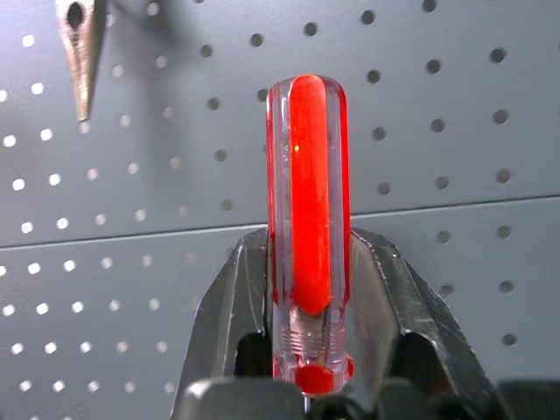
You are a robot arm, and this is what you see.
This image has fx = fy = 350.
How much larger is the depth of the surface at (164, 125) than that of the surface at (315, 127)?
about 0.075 meters
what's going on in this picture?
a dark gripper is holding a screwdriver with a clear and red handle in front of a grey pegboard.
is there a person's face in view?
no, there's no face in view.
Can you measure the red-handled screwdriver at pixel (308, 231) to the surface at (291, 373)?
about 0.041 meters
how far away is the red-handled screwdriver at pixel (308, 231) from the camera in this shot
about 0.094 meters
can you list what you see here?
screwdriver, gripper fingers, pegboard, pointed metal tool tip
